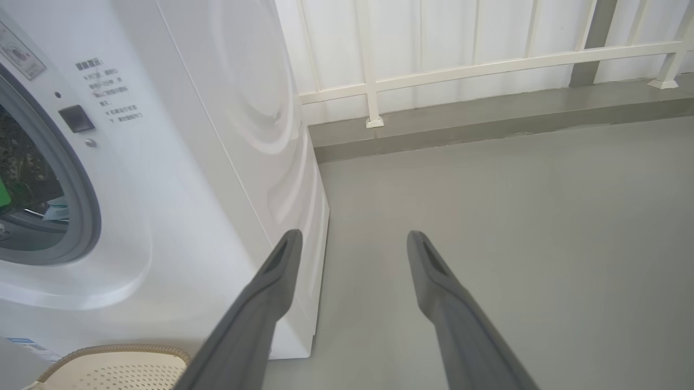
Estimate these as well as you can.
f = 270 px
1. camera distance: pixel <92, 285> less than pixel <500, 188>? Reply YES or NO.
YES
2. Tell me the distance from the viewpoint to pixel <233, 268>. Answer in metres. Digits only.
0.288
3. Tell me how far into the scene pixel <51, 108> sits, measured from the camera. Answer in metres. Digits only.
0.207
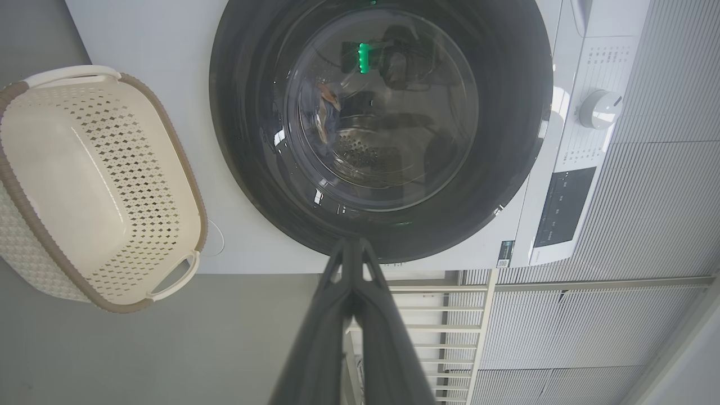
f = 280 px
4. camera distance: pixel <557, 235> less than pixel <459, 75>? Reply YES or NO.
NO
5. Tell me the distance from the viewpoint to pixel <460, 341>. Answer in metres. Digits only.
1.815
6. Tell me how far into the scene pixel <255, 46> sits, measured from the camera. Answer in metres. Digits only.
0.344
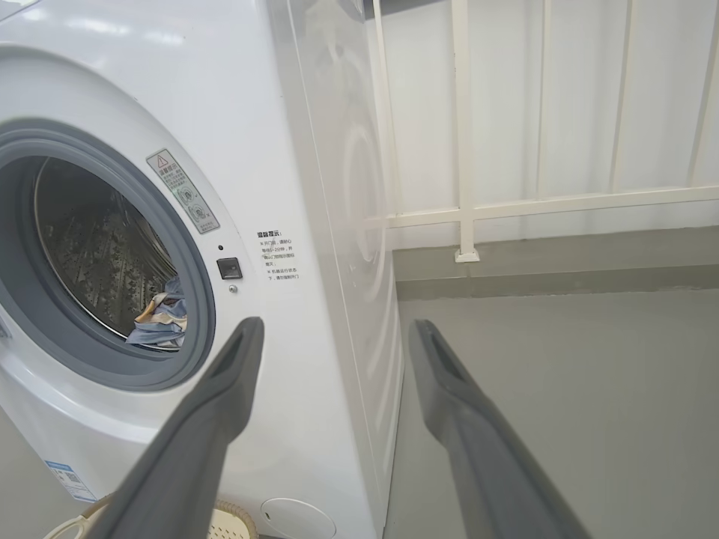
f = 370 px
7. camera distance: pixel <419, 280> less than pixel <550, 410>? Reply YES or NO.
NO
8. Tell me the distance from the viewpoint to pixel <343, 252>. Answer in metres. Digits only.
0.367
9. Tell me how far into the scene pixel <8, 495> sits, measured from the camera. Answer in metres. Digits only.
0.633
